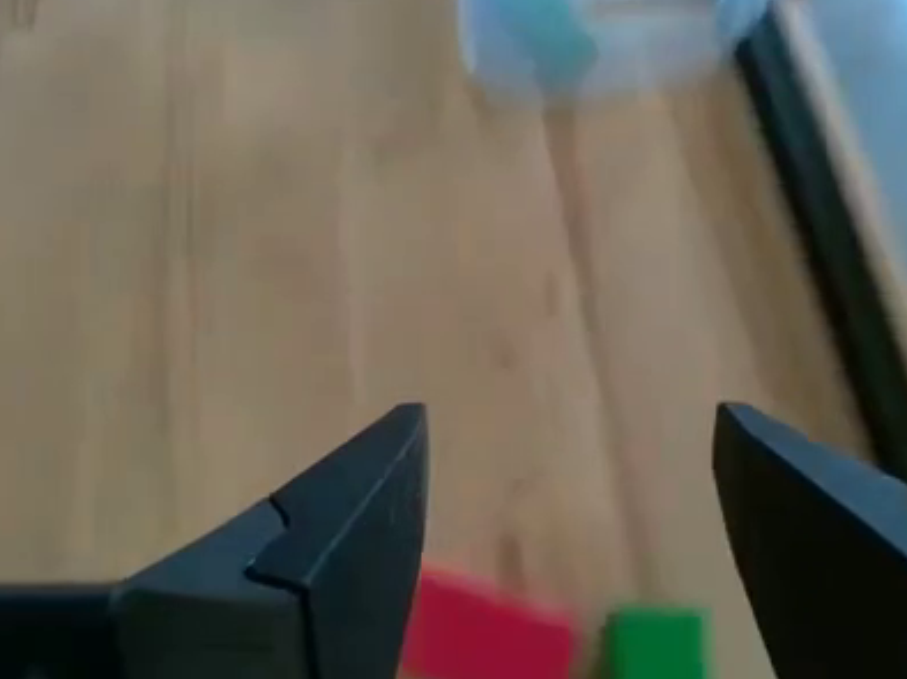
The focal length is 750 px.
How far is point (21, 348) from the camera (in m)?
0.26
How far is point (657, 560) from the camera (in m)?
0.25
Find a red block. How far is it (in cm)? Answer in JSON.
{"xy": [484, 634], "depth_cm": 22.7}
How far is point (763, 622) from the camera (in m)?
0.09
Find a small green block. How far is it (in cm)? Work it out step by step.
Location: (654, 652)
Endpoints: (601, 661), (707, 661)
Size in pixels = 707 - 601 = 106 px
Physical size: about 3.2 cm
Distance from the camera = focal length * physical size / size in pixels = 750 * 3.2 / 106 = 22.6 cm
